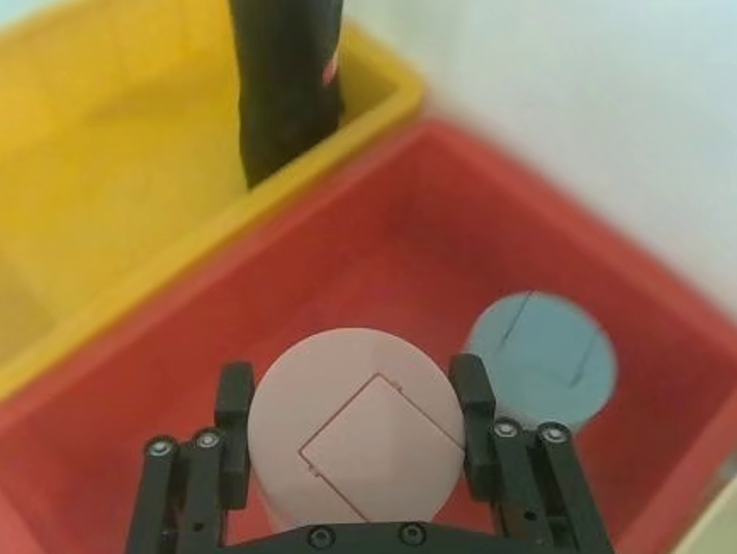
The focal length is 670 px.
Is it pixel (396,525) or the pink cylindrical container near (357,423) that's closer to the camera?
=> pixel (396,525)
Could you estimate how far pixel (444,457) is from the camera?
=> about 155mm
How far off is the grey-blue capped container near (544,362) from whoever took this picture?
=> about 229mm
